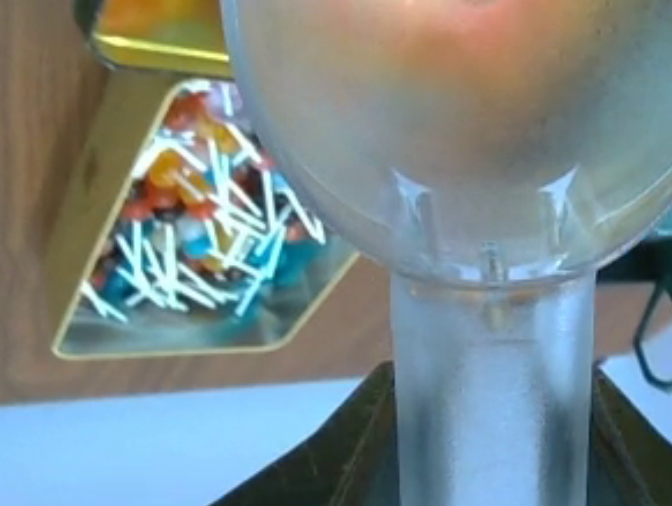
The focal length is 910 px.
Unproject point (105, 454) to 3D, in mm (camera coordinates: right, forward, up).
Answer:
(-150, 639, -134)

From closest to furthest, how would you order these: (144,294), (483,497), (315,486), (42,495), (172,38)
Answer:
(315,486), (483,497), (172,38), (144,294), (42,495)

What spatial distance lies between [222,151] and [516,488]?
29.9 cm

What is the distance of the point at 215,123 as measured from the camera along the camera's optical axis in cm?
37.7

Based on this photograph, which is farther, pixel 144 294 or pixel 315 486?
pixel 144 294

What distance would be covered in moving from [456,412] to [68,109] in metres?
0.297

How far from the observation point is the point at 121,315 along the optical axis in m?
0.461

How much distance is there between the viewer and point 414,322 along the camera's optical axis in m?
0.111

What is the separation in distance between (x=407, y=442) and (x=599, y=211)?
0.036 m

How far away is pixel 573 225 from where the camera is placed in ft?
0.330

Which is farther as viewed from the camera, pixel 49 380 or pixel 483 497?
pixel 49 380

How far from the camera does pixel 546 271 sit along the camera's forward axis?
103mm

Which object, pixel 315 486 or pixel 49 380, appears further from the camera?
pixel 49 380

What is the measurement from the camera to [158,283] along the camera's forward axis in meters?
0.454

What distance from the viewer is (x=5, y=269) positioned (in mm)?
458

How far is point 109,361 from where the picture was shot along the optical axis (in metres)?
0.565

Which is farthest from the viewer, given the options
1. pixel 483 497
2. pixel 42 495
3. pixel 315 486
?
pixel 42 495

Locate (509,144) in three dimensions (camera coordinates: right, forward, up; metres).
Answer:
(0.019, 0.096, 0.012)

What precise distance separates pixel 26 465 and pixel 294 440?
0.613 ft

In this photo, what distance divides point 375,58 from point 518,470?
5.5 centimetres

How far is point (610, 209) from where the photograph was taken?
10.0cm

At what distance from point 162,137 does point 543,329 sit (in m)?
0.289

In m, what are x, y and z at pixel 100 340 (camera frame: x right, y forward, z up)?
(-0.111, 0.464, -0.042)
